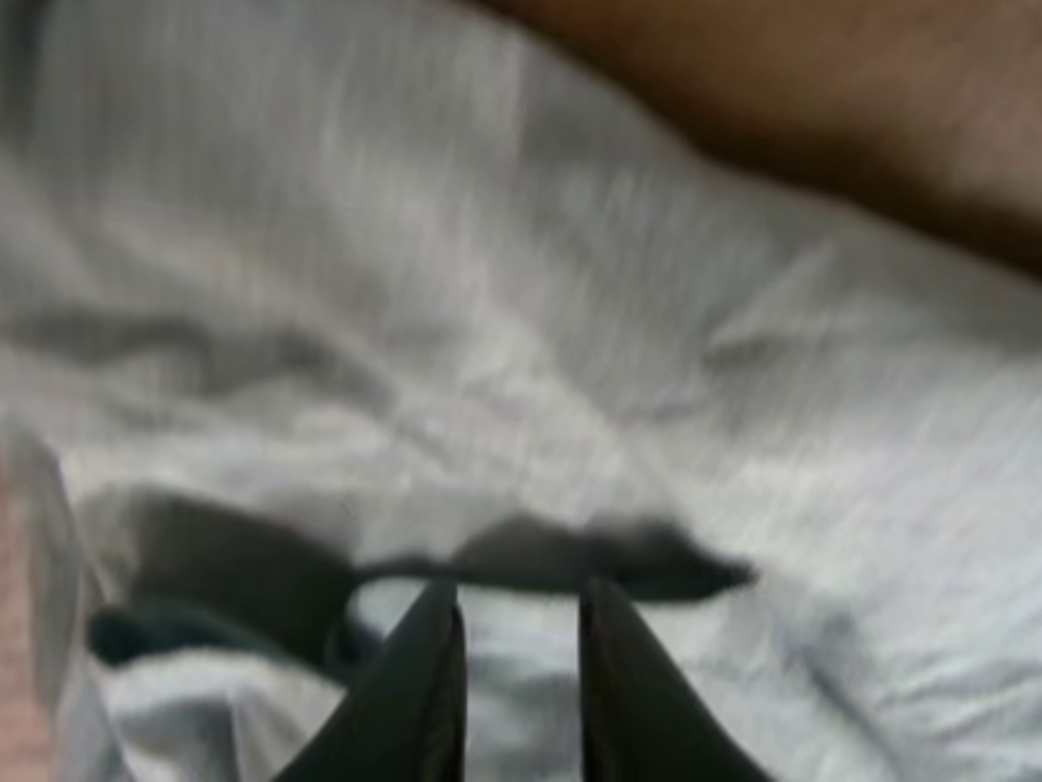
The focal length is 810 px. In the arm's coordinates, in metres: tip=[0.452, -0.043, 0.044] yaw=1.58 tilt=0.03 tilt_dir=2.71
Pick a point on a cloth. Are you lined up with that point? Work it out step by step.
Cloth: pixel (968, 505)
Going straight down, the gripper lands at: (522, 465)
Error right in the picture ~ 0.065 m
Error up in the picture ~ -0.002 m
Picture right, in the arm's axes = (cos(yaw), sin(yaw)) = (cos(1.58), sin(1.58)) = (-0.009, 1.000)
Picture up, in the arm's axes = (-sin(yaw), cos(yaw)) = (-1.000, -0.009)
Move = error right * picture right + error up * picture up = 0.065 * (-0.009, 1.000) + (-0.002) * (-1.000, -0.009) = (0.001, 0.065) m
Goal = tip + move = (0.452, -0.043) + (0.001, 0.065) = (0.453, 0.022) m
Length of the move = sqrt(0.001**2 + 0.065**2) = 0.065 m
Lined up (within 0.02 m)? 0.065 >= 0.02, so no
